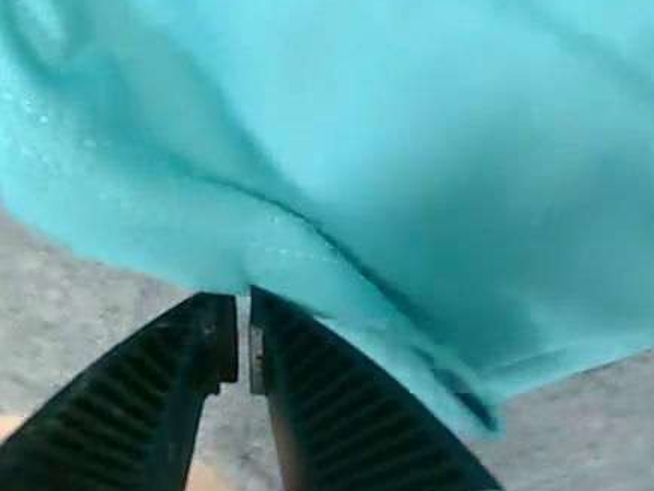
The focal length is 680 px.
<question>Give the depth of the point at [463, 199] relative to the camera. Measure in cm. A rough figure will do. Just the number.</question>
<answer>12</answer>
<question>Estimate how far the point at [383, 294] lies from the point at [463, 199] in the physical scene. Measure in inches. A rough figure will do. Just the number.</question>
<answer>1</answer>
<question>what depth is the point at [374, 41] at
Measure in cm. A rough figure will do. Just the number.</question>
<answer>10</answer>
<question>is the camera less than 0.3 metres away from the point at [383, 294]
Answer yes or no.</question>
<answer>yes</answer>
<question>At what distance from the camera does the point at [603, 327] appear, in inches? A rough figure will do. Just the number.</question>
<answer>5</answer>
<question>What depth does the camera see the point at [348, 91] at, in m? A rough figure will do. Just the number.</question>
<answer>0.11</answer>
